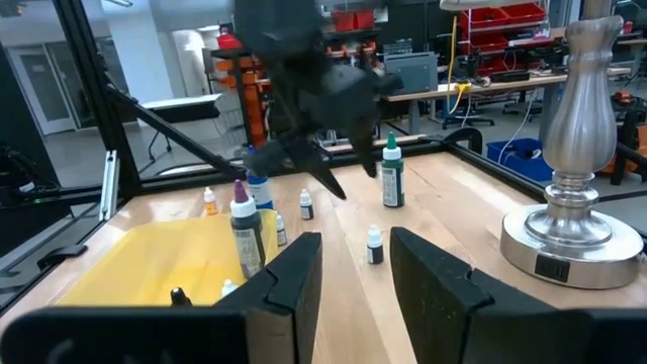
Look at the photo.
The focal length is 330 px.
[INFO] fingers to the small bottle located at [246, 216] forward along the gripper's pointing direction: 8.7 inches
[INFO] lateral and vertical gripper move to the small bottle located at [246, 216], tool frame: left: 3.8 inches / down: 4.0 inches
